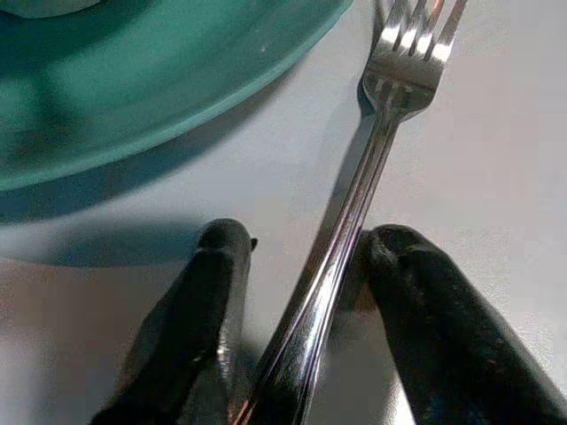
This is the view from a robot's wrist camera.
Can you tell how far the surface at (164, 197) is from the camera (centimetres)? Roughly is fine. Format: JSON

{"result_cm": 11}

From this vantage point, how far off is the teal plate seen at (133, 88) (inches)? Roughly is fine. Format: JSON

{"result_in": 4}

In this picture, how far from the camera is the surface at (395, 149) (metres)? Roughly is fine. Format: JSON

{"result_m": 0.11}

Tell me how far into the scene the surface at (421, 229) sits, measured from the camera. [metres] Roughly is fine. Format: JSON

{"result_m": 0.10}

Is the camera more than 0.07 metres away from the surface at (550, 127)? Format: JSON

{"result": true}

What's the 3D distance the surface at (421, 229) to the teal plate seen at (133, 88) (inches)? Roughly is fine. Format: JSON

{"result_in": 4}

